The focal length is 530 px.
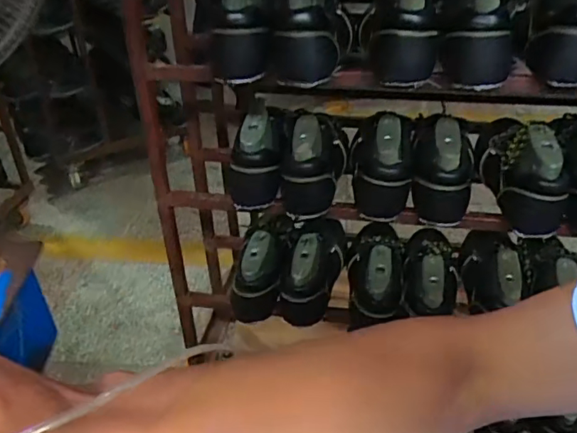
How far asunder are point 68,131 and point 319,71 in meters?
1.256

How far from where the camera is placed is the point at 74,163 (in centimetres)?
182.8

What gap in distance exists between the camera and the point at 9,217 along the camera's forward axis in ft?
5.613

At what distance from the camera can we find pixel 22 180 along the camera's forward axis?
5.488 feet

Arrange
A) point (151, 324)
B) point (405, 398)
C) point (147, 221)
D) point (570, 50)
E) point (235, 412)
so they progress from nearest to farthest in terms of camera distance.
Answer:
1. point (235, 412)
2. point (405, 398)
3. point (570, 50)
4. point (151, 324)
5. point (147, 221)

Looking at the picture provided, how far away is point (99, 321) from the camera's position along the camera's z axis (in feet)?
4.605

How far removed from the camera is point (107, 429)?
0.788ft

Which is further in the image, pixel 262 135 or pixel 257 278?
pixel 257 278

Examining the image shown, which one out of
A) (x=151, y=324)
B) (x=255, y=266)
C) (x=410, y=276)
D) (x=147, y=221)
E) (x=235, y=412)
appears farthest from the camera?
(x=147, y=221)

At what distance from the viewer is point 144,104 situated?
0.763m

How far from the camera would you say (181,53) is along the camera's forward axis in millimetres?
1041

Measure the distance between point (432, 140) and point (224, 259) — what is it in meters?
0.787

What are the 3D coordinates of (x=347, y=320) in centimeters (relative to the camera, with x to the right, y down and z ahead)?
(10.3, 18.0, 93.4)

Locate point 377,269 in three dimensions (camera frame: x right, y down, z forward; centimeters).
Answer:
(13.9, 8.2, 83.7)

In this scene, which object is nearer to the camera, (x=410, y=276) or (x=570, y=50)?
(x=570, y=50)

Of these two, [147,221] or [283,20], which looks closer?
[283,20]

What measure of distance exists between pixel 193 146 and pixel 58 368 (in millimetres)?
724

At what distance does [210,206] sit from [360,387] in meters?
0.566

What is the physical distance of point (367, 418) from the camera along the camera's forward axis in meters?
0.311

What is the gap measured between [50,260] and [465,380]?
1.541 meters

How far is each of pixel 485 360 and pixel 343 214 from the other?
1.562 ft

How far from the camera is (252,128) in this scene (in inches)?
30.50

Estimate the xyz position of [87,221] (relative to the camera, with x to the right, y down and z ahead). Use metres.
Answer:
(-0.664, 0.016, 1.766)
